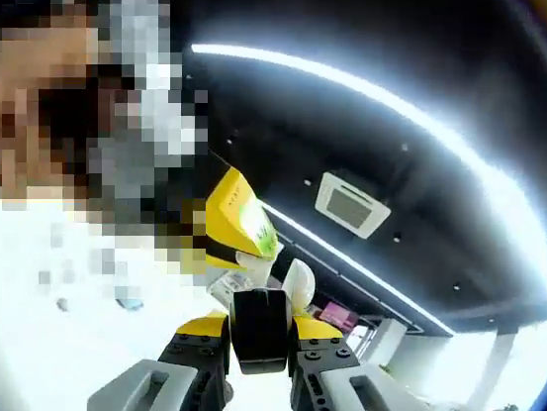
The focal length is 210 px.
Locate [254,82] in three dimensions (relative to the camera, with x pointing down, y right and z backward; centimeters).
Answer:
(-150.3, -20.9, -222.9)

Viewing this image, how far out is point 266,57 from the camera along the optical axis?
169.6 centimetres

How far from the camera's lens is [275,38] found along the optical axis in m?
1.601

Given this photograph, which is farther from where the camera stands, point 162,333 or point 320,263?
point 320,263

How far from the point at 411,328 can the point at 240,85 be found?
24.784ft

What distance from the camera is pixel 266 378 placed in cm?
39.0

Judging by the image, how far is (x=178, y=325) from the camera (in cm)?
37.0

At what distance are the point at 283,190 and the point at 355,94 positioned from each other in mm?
2285

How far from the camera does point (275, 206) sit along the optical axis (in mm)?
4361

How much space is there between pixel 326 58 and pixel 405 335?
734.2 centimetres

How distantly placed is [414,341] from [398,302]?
5.921ft

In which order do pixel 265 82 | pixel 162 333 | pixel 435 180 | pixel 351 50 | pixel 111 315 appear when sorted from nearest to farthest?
pixel 111 315 < pixel 162 333 < pixel 351 50 < pixel 435 180 < pixel 265 82

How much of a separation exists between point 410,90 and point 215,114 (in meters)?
2.849

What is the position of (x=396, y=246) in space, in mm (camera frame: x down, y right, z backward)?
(587, 1880, -2752)

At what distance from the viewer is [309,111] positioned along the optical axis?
2.121m

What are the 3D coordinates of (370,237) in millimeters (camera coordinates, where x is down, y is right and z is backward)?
(480, 1536, -3025)

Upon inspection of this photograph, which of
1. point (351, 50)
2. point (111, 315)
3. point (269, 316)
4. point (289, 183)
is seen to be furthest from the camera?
point (289, 183)

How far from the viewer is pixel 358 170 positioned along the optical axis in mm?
2293

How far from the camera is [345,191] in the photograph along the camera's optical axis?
8.116 ft

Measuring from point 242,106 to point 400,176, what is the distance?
2.191 metres

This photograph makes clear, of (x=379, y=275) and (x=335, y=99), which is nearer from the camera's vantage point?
(x=335, y=99)

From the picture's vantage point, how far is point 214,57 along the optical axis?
7.197 feet

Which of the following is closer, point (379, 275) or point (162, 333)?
point (162, 333)
